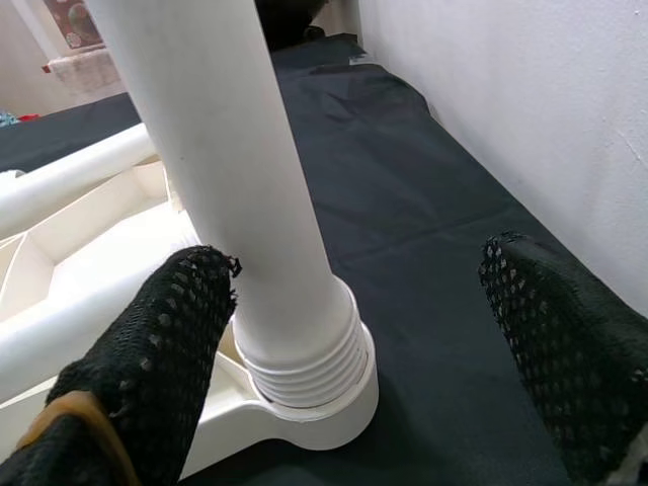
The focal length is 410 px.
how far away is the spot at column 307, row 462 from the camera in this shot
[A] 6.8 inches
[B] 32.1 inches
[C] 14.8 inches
A
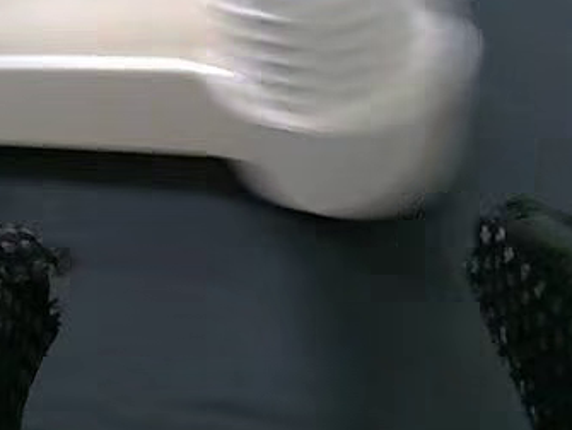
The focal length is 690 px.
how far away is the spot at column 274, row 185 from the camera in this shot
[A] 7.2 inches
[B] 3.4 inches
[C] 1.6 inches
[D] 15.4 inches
A
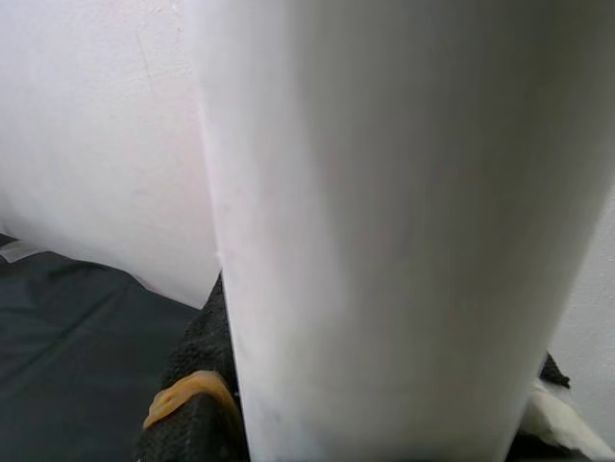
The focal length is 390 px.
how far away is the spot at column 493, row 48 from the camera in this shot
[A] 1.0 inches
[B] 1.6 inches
B
